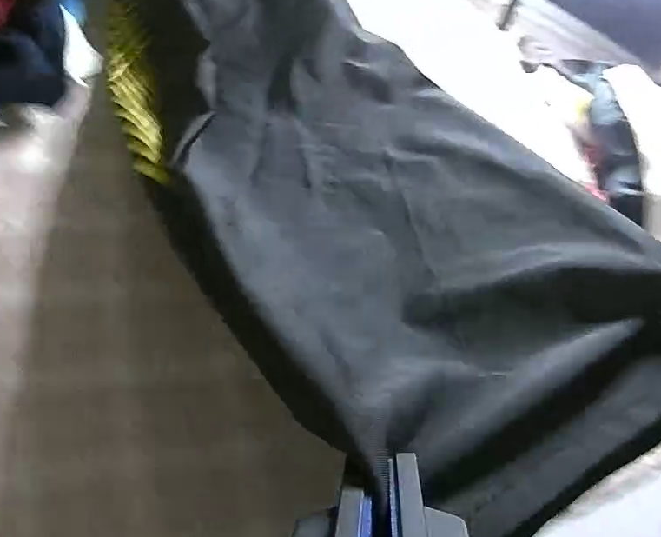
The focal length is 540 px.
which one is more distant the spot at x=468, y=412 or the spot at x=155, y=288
The spot at x=155, y=288.

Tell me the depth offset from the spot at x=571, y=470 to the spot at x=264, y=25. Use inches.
4.3in.

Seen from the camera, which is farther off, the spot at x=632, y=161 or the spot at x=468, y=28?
The spot at x=468, y=28.

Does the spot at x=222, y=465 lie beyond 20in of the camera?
No.

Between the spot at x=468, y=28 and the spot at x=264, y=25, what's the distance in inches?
15.8in.

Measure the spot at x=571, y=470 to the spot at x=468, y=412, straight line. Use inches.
1.6in.

